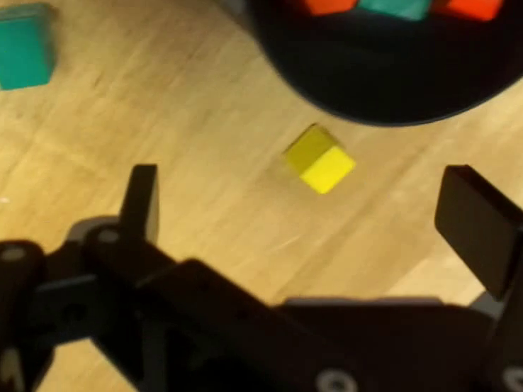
Measured across, the yellow cube near (322, 161) comes to 3.7 centimeters.
From the camera's viewpoint, the farther of the black bowl and the yellow cube near (322, 161) is the yellow cube.
The green cube near (18, 49) appears at a camera distance of 23.8 centimeters.
Measured in 3D, the distance from the black bowl near (392, 81) to the green cube near (18, 49) is 18.3 centimeters.
